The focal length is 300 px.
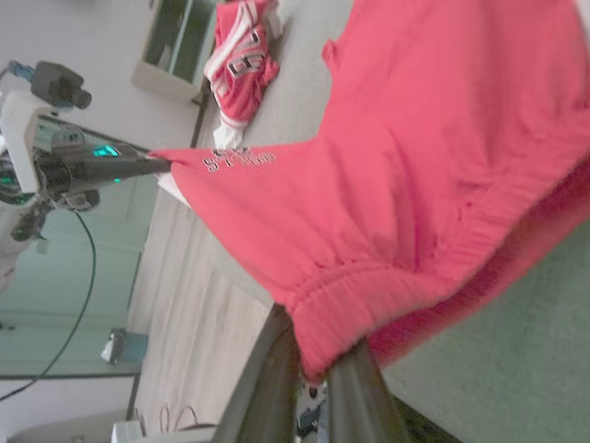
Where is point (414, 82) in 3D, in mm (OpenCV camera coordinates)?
(83, -96, 212)

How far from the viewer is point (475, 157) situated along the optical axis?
165 mm

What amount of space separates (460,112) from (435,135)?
1.8cm

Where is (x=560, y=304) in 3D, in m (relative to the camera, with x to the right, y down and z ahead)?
(0.133, 0.041, 0.139)

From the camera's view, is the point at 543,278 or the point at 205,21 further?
the point at 205,21

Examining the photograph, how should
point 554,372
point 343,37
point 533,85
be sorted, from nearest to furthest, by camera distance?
point 554,372 < point 533,85 < point 343,37

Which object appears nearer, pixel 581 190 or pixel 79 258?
pixel 581 190

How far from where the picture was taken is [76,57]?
6.352 ft

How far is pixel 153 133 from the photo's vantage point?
7.282 ft

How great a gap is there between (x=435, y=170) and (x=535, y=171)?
0.164ft

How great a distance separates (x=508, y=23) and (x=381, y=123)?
9.0cm

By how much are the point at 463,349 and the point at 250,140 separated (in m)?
0.443

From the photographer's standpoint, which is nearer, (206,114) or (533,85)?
(533,85)

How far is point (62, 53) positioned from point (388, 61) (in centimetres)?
237.5

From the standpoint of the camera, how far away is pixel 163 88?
213.1 cm

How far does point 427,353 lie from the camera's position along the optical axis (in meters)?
0.199

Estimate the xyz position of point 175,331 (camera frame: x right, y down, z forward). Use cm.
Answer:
(-72.6, 67.1, 182.2)

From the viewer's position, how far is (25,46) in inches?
70.88

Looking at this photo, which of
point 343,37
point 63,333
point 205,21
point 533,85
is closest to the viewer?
point 533,85

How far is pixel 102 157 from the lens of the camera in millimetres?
314

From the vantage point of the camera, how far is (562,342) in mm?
136

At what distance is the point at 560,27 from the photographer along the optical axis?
154 millimetres

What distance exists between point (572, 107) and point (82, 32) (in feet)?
8.332
